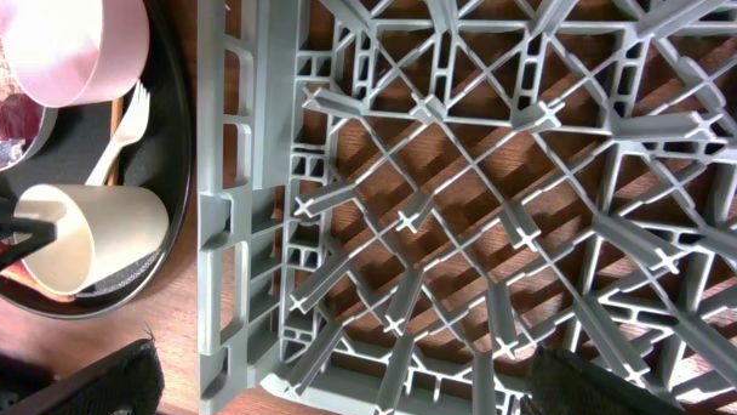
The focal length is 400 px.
Counting only the direction the gripper points, the fork near (132, 128) is ahead of the jaw tips by 9.9 in.
Taken left-right from the claw, the fork near (132, 128) is located 7.0 in to the left.
